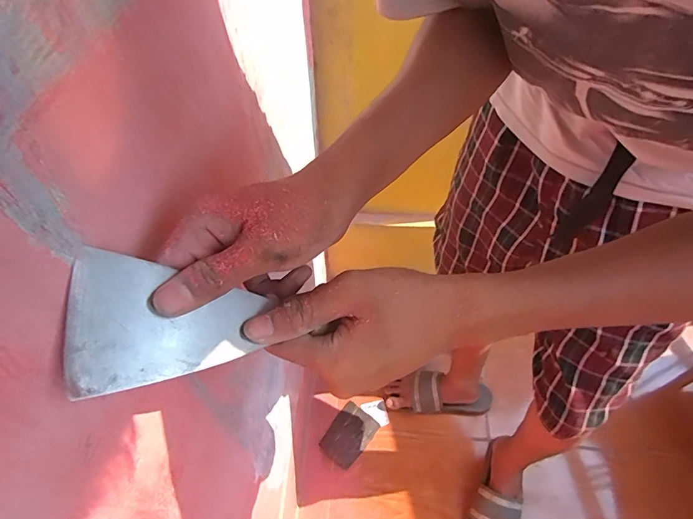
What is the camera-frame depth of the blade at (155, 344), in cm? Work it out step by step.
Opposite edges: (66, 304), (271, 304)
True size parallel to the image plane ≈ 10.6 cm
Size in the image = 271 − 66 = 205 px
Focal length ≈ 420 px
Depth = focal length × true size / size in the image = 420 × 10.6 / 205 = 21.7 cm
